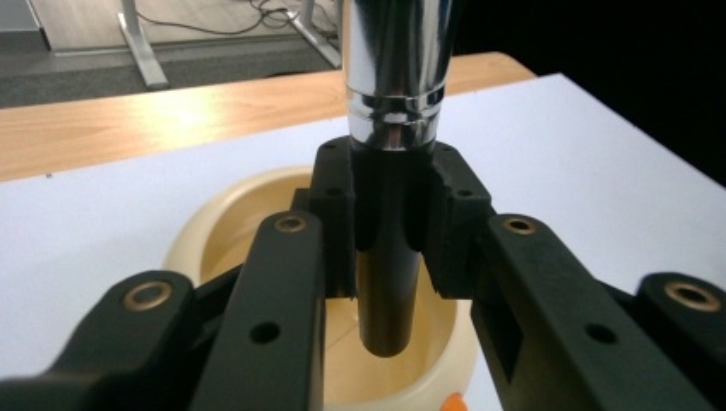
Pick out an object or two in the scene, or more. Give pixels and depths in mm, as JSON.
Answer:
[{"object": "pestle", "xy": [389, 172], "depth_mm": 91}]

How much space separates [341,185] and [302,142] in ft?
0.71

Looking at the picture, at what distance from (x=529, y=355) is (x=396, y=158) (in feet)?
0.16

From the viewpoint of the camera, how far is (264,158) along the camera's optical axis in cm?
27.4

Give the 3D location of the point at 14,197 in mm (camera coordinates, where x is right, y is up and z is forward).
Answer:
(-194, 5, 205)

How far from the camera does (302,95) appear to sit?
0.38 metres

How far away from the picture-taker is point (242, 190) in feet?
0.42

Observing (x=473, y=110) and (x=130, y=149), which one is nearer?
(x=130, y=149)

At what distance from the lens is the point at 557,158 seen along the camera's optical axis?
38.1cm

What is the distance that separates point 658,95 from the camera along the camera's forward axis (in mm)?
655

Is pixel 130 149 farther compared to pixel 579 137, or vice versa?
pixel 579 137

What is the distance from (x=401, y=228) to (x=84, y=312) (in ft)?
0.55

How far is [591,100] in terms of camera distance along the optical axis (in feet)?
1.67

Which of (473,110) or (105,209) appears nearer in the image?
(105,209)

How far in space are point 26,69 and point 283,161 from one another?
4.575ft

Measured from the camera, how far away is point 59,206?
20.8cm

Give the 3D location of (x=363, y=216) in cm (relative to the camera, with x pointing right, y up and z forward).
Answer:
(0.0, -0.3, 10.0)

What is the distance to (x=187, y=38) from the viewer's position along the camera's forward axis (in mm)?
1535
